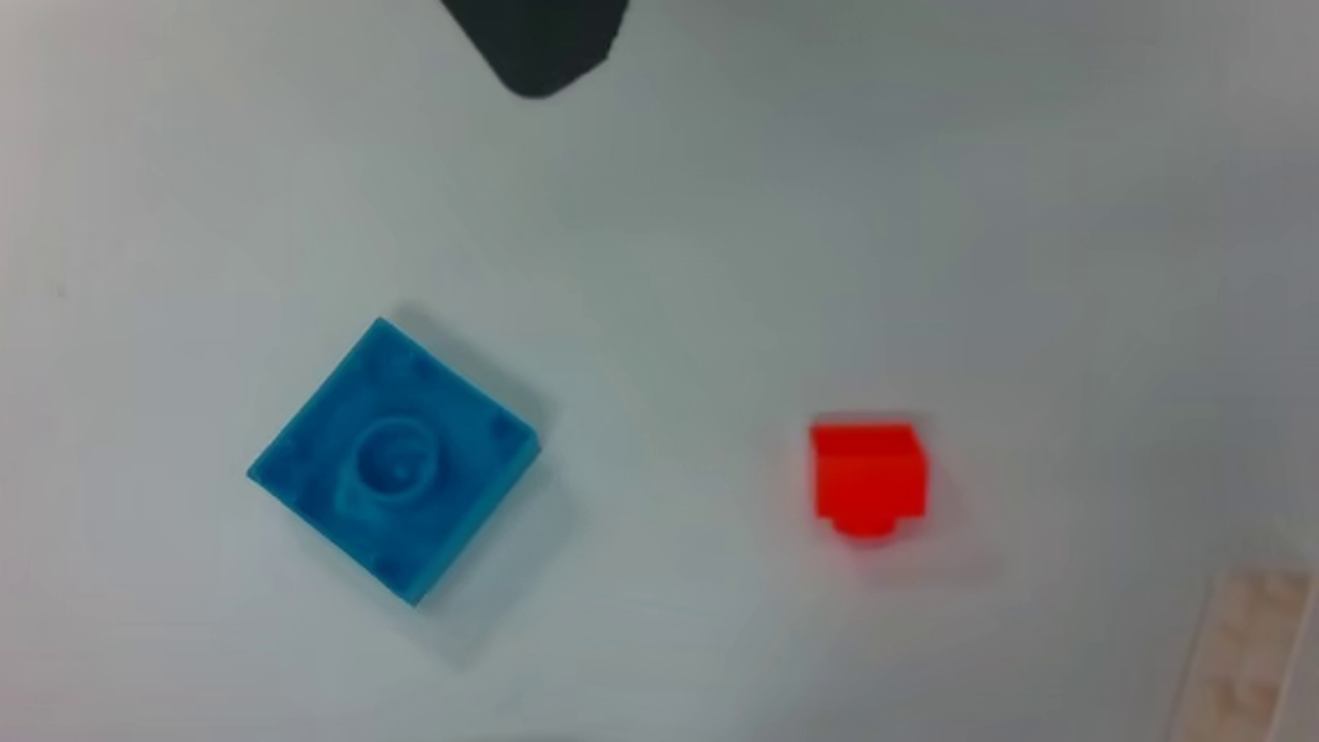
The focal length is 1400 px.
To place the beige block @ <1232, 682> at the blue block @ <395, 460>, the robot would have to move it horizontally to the left in the image.
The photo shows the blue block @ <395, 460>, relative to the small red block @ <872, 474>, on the left.
